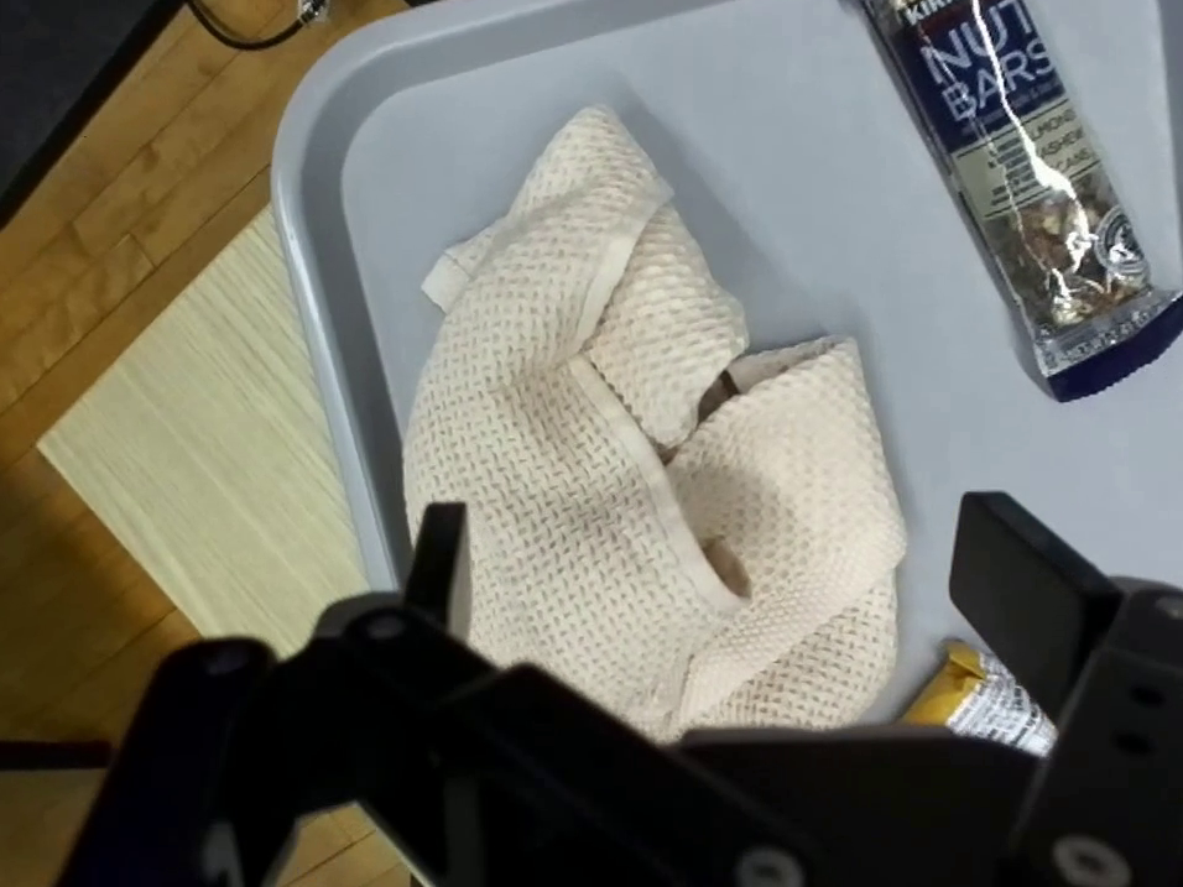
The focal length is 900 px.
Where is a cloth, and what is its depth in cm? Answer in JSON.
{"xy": [536, 492], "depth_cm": 27.8}
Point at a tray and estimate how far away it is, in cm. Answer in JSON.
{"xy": [807, 156], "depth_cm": 29.4}
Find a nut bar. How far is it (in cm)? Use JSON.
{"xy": [1025, 187], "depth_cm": 26.9}
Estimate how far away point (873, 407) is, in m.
0.307
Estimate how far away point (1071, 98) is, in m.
0.277
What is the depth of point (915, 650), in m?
0.322
